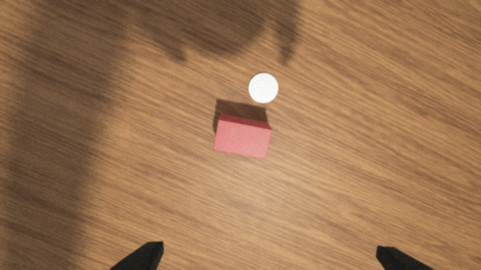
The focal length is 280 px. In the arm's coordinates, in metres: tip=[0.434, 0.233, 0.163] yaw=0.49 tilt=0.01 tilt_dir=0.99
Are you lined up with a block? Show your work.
Block: pixel (243, 136)
Where the gripper would land: (252, 149)
Error right in the image ≈ -0.008 m
Error up in the image ≈ 0.011 m
Image right, in the arm's axes = (cos(yaw), sin(yaw)) = (cos(0.49), sin(0.49)) = (0.882, 0.471)
Image up, in the arm's axes = (-sin(yaw), cos(yaw)) = (-0.471, 0.882)
Move = error right × image right + error up × image up = -0.008 × (0.882, 0.471) + 0.011 × (-0.471, 0.882) = (-0.012, 0.006) m
New position = tip + move = (0.434, 0.233) + (-0.012, 0.006) = (0.422, 0.239) m
Length of the move = √((-0.012)² + 0.006²) = 0.013 m
Lined up (within 0.02 m)? 0.013 < 0.02, so yes
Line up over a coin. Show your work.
Coin: pixel (263, 88)
Where the gripper would land: (252, 149)
Error right in the image ≈ 0.009 m
Error up in the image ≈ 0.046 m
Image right, in the arm's axes = (cos(yaw), sin(yaw)) = (cos(0.49), sin(0.49)) = (0.882, 0.471)
Image up, in the arm's axes = (-sin(yaw), cos(yaw)) = (-0.471, 0.882)
Move = error right × image right + error up × image up = 0.009 × (0.882, 0.471) + 0.046 × (-0.471, 0.882) = (-0.014, 0.045) m
New position = tip + move = (0.434, 0.233) + (-0.014, 0.045) = (0.420, 0.278) m
Length of the move = √((-0.014)² + 0.045²) = 0.047 m
Lined up to begin with (within 0.02 m)? 0.047 ≥ 0.02, so no
